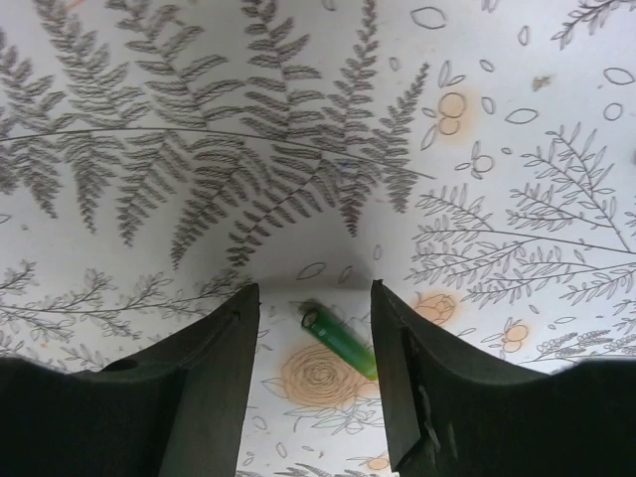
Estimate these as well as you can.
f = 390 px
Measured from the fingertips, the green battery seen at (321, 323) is 1.8cm away.
